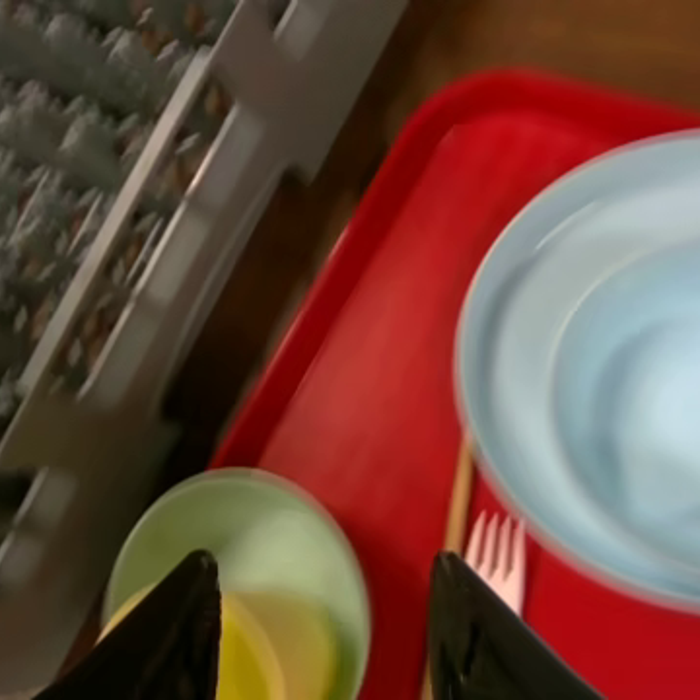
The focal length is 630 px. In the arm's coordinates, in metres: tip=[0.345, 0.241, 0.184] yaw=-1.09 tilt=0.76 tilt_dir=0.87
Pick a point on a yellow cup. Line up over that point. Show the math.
Yellow cup: pixel (279, 640)
Where the gripper would land: (473, 541)
Error right in the image ≈ -0.066 m
Error up in the image ≈ -0.034 m
Image right, in the arm's axes = (cos(yaw), sin(yaw)) = (cos(-1.09), sin(-1.09)) = (0.462, -0.887)
Image up, in the arm's axes = (-sin(yaw), cos(yaw)) = (0.887, 0.462)
Move = error right × image right + error up × image up = -0.066 × (0.462, -0.887) + (-0.034) × (0.887, 0.462) = (-0.061, 0.043) m
Goal = tip + move = (0.345, 0.241) + (-0.061, 0.043) = (0.284, 0.284) m
Distance to move = √((-0.061)² + 0.043²) = 0.075 m
Lined up before the move (within 0.02 m)? 0.075 ≥ 0.02, so no
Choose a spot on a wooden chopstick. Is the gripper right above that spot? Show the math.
Wooden chopstick: pixel (459, 494)
Where the gripper would land: (473, 541)
Error right in the image ≈ -0.005 m
Error up in the image ≈ 0.019 m
Image right, in the arm's axes = (cos(yaw), sin(yaw)) = (cos(-1.09), sin(-1.09)) = (0.462, -0.887)
Image up, in the arm's axes = (-sin(yaw), cos(yaw)) = (0.887, 0.462)
Move = error right × image right + error up × image up = -0.005 × (0.462, -0.887) + 0.019 × (0.887, 0.462) = (0.015, 0.013) m
Goal = tip + move = (0.345, 0.241) + (0.015, 0.013) = (0.360, 0.254) m
Distance to move = √(0.015² + 0.013²) = 0.01985 m
Lined up (within 0.02 m)? 0.01985 < 0.02, so yes
